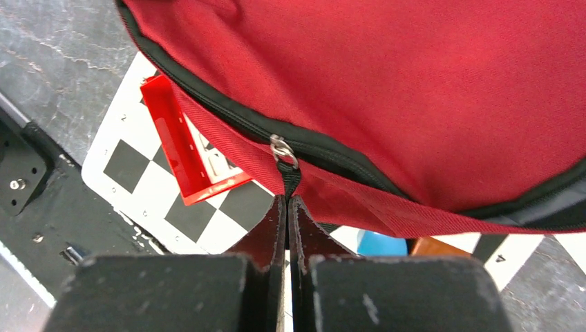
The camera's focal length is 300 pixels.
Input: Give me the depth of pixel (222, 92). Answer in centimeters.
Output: Its depth is about 15.8 cm.
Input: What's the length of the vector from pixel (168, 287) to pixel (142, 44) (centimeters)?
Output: ~16.7 cm
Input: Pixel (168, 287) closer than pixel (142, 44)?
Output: yes
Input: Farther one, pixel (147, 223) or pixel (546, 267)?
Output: Pixel (147, 223), it's more distant.
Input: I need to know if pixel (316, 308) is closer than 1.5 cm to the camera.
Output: no
